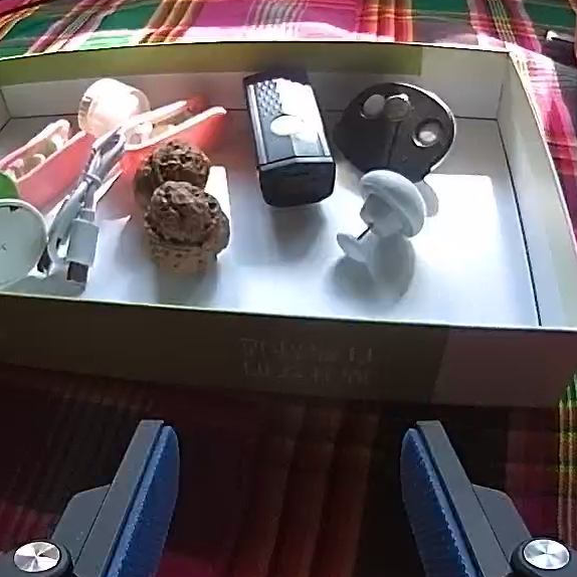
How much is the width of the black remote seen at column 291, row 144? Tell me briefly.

The width of the black remote seen at column 291, row 144 is 1.0 in.

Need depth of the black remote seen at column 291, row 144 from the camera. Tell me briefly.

Measured from the camera, the black remote seen at column 291, row 144 is 8.5 in away.

